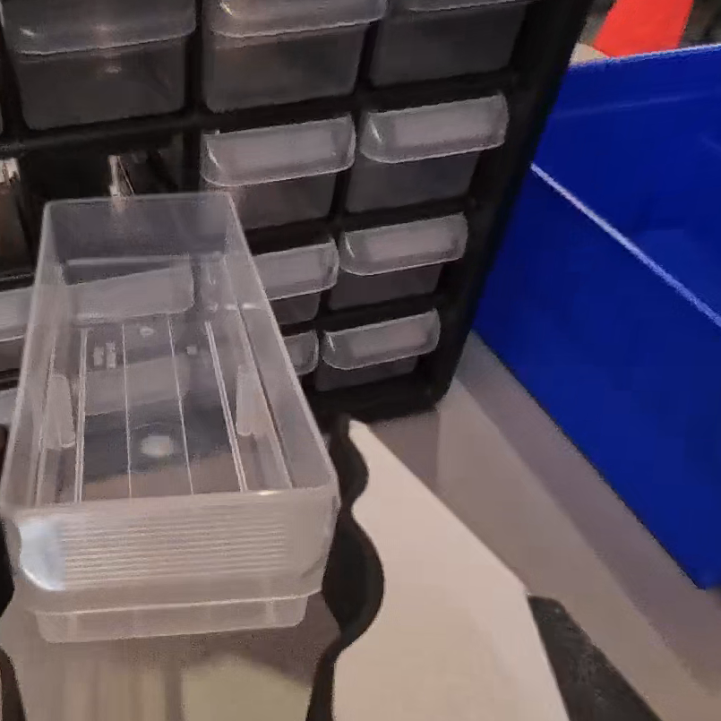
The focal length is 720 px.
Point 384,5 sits 25.3 centimeters from the camera.
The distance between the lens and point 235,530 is 11.0 centimeters.
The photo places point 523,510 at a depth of 35.9 centimeters.
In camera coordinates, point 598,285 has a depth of 36.3 centimeters.
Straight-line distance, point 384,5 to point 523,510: 21.7 centimeters.
